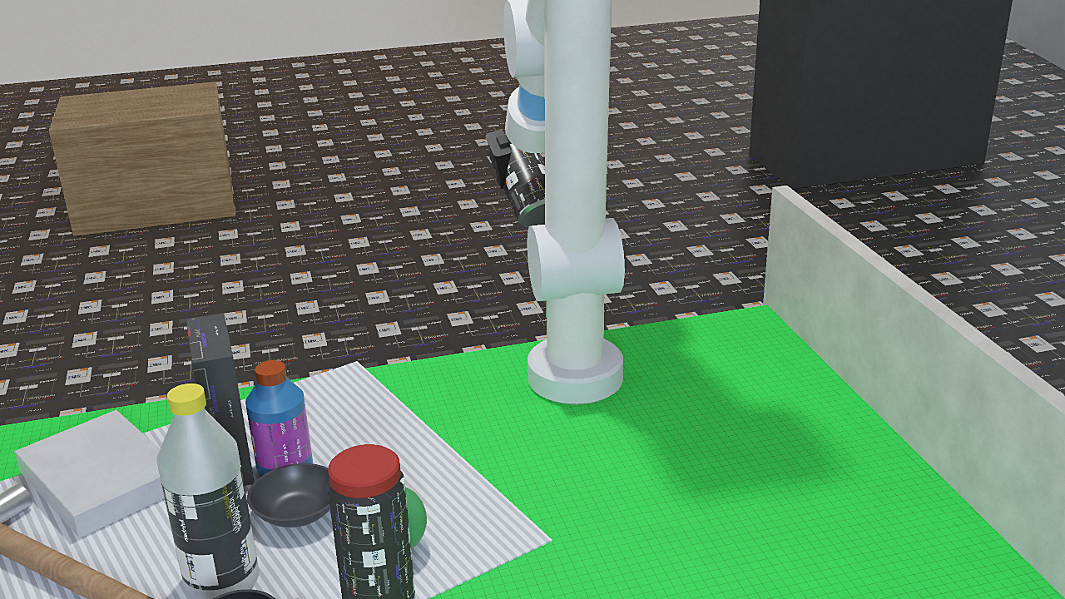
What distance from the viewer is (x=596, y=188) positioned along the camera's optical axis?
1.182 metres

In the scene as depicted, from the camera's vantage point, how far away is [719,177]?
3.796m

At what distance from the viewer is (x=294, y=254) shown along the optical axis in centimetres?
332.7

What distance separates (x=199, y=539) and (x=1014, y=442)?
73.9 centimetres

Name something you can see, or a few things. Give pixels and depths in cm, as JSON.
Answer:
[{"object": "box", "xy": [94, 472], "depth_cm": 114.0}]

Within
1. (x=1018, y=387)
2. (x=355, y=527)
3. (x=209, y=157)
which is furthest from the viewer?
(x=209, y=157)

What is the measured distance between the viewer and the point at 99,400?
2624 millimetres

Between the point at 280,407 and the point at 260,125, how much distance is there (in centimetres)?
347.8

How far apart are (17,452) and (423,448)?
1.394 ft

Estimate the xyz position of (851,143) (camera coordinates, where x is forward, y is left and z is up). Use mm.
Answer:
(3664, -1048, 512)

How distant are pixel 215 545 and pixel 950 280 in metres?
2.547

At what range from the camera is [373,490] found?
0.913m

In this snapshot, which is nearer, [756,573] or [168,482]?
[168,482]

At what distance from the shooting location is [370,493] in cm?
91.3

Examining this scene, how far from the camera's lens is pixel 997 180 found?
12.194 feet

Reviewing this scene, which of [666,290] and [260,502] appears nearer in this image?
[260,502]

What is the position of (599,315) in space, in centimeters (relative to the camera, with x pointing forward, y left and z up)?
(127.0, -7.6, -1.8)

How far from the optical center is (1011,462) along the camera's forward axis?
1.033 meters
